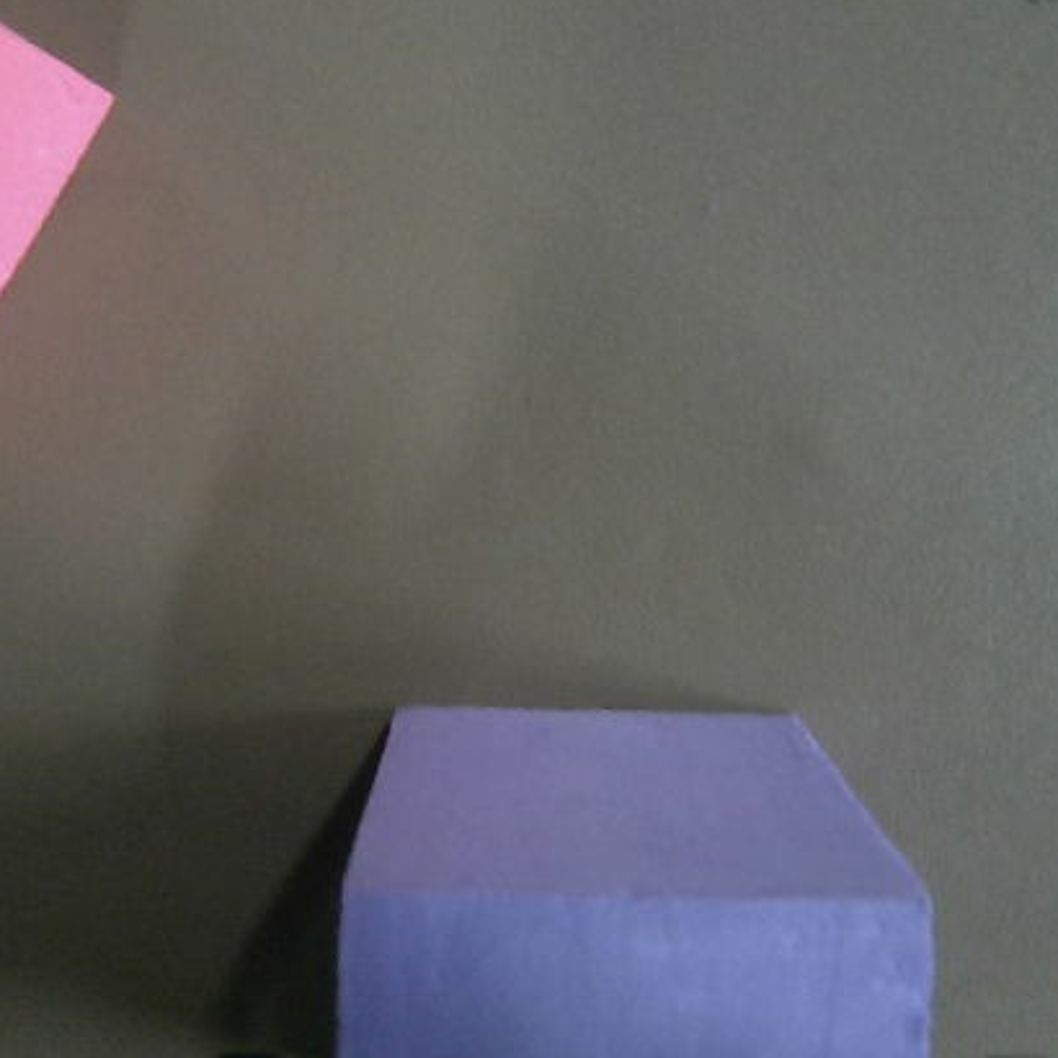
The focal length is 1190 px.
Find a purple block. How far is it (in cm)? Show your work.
Position in the image: (584, 883)
Edge pixels: (347, 882), (919, 882)
Size in the image = 919 - 347 = 572 px
Physical size ≈ 5.9 cm
Distance = focal length · physical size / size in the image = 1190 · 5.9 / 572 = 12.3 cm
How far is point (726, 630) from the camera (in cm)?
17.8
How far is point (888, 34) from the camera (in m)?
0.171
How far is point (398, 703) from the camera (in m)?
0.180
